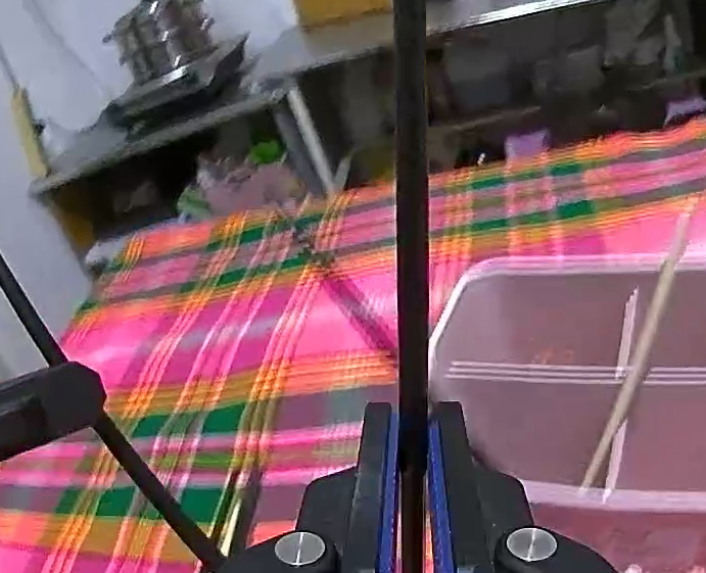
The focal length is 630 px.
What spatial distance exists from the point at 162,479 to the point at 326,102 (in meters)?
1.227

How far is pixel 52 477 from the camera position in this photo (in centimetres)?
47.8

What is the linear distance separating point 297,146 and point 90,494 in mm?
1033

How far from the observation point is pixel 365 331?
0.486 metres

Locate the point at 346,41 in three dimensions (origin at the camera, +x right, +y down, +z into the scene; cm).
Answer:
(-1.9, -53.6, 131.0)

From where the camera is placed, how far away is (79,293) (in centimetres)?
160.9

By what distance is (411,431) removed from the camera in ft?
0.361

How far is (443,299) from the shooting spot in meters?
0.490

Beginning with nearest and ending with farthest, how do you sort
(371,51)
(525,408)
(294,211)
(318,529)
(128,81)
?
(318,529)
(525,408)
(294,211)
(371,51)
(128,81)

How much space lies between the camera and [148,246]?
0.796m

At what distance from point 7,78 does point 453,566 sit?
66.00 inches

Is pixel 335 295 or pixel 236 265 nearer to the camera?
pixel 335 295

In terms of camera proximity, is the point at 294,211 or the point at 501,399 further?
the point at 294,211

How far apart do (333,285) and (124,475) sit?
24.3 centimetres

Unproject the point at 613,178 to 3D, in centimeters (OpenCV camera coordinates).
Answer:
(24.6, -10.2, 55.5)

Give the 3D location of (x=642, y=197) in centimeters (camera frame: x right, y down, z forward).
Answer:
(25.4, -7.8, 51.0)

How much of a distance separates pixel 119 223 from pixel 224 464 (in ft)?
4.443

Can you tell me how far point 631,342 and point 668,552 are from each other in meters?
0.086

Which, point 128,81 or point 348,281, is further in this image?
point 128,81

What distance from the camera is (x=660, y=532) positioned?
0.195 meters

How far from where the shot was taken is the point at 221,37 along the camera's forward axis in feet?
5.489

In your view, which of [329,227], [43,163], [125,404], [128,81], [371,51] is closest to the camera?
[125,404]

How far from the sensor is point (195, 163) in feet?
5.087
